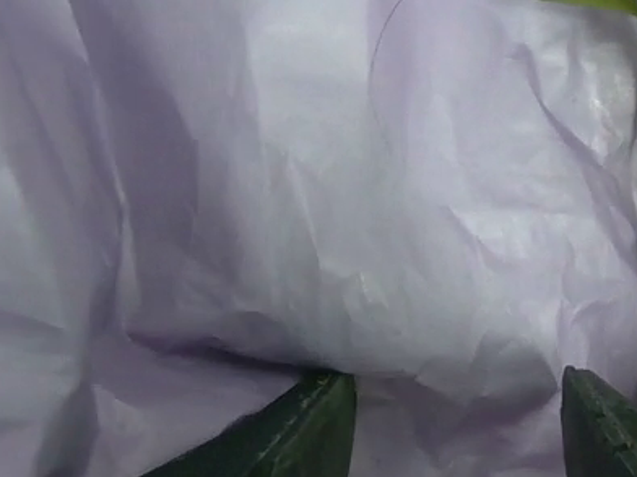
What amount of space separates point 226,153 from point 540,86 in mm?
68

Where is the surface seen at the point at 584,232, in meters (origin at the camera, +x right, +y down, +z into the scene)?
(0.062, -0.002, 0.156)

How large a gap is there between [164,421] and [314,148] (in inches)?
2.29

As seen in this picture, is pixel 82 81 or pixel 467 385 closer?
pixel 82 81

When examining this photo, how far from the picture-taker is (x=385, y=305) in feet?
0.468

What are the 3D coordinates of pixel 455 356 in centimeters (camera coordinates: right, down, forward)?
(3.0, 2.6, 15.0)

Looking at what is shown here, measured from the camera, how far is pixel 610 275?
15.8 cm

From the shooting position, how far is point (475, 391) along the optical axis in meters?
0.154

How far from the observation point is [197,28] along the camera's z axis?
13.4 centimetres

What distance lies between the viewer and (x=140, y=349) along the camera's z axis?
0.440ft

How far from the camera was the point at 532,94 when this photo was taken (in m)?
0.149

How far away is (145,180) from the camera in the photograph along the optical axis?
0.132m

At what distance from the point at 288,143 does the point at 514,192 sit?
0.164 ft

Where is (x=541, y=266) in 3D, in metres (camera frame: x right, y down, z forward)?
(0.051, 0.006, 0.154)

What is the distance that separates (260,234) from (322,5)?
45 millimetres

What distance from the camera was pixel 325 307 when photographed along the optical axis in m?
0.138

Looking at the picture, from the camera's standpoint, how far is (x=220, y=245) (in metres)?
0.134

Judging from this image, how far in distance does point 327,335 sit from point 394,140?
4.1 cm

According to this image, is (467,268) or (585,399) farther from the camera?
(467,268)

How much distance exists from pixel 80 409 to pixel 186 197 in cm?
4.2

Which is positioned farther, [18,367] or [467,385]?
[467,385]
